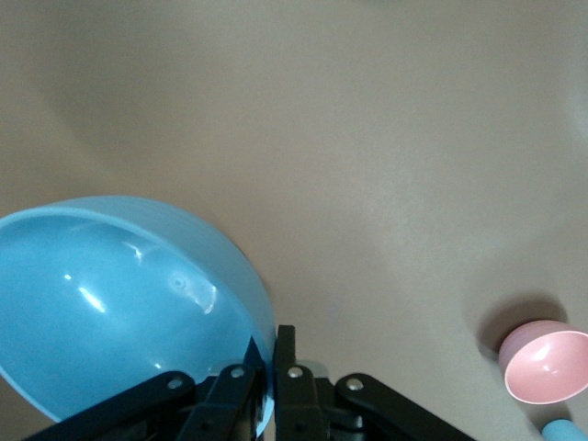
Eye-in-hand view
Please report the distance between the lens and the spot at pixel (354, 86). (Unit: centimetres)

39 centimetres.

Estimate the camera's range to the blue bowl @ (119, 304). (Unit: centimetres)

18 centimetres.

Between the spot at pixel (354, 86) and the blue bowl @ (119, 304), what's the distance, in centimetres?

32 centimetres.

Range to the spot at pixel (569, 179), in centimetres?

44 centimetres.

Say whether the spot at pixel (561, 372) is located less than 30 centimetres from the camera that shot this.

No.

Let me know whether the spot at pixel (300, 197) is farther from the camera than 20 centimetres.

Yes.

